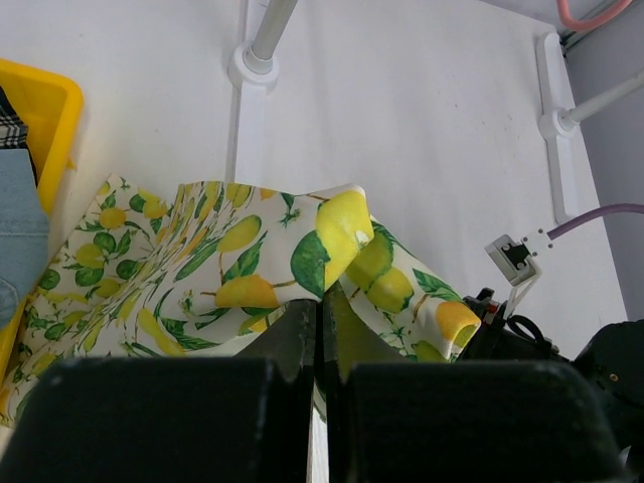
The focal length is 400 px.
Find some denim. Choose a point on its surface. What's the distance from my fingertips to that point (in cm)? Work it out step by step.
Where the fingertips would meet: pixel (317, 285), depth ≈ 14.9 cm
Denim: pixel (23, 218), depth ≈ 27.5 cm
Ahead = object depth - fingertip depth = 27.5 - 14.9 = 12.6 cm
Right of the fingertips ≈ -20.7 cm
Down from the fingertips ≈ -3.0 cm
Distance = √(ahead² + right² + down²) = √(12.6² + (-20.7)² + (-3.0)²) = 24.4 cm
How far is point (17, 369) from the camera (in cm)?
31.8
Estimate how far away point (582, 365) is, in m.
0.27
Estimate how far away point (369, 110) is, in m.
0.52
